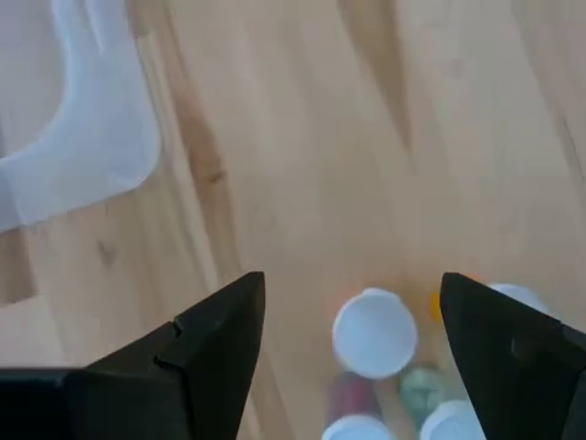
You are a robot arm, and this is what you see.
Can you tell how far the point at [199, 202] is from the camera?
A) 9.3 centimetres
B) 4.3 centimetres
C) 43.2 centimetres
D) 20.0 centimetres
D

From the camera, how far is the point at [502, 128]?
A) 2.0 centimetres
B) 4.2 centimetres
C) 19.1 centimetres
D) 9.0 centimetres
C

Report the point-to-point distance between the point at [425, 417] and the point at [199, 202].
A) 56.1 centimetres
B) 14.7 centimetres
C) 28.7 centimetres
B

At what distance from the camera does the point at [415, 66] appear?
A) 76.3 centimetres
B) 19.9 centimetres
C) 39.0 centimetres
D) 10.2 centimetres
B

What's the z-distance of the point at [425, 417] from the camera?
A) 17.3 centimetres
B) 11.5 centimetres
A

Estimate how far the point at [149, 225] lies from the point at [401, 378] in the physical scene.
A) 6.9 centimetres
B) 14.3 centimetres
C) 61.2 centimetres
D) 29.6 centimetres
B

